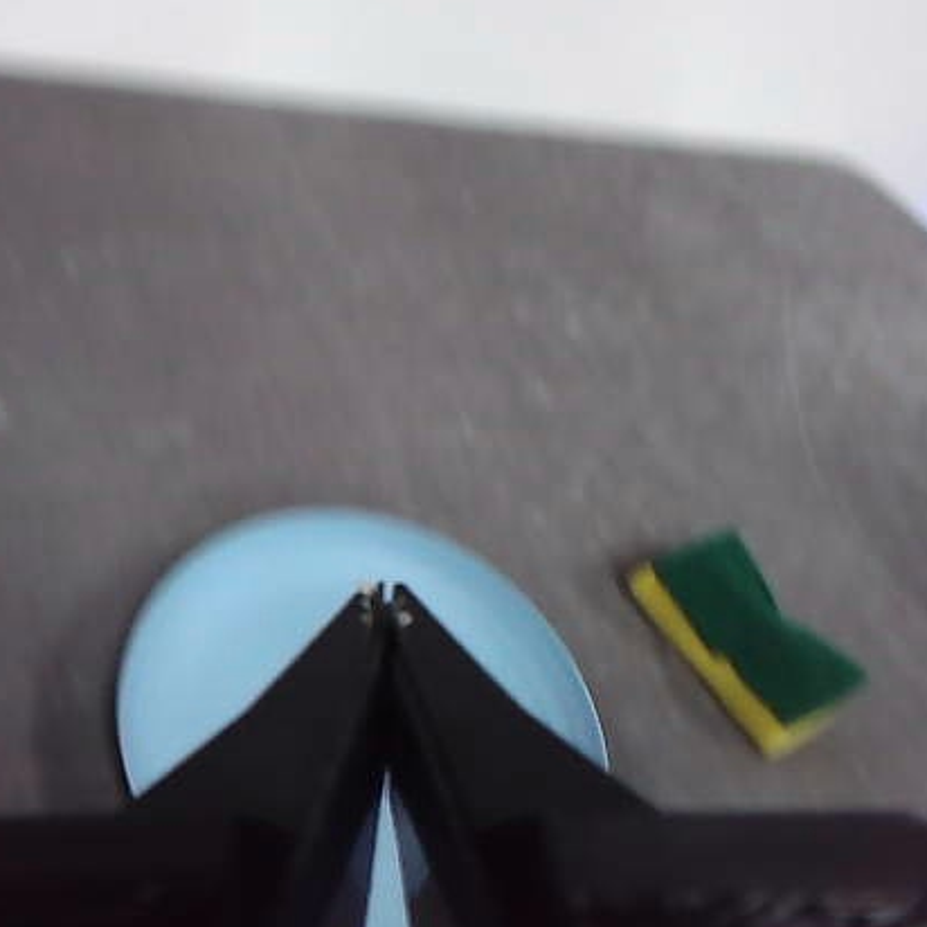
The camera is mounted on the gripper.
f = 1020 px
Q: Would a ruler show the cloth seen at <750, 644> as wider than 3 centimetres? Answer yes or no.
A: yes
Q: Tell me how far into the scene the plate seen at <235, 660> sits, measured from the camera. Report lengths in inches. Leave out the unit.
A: 17.2
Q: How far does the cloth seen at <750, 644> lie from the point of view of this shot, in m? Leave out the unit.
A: 0.495
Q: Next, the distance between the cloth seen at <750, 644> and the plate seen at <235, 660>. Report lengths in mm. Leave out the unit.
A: 248
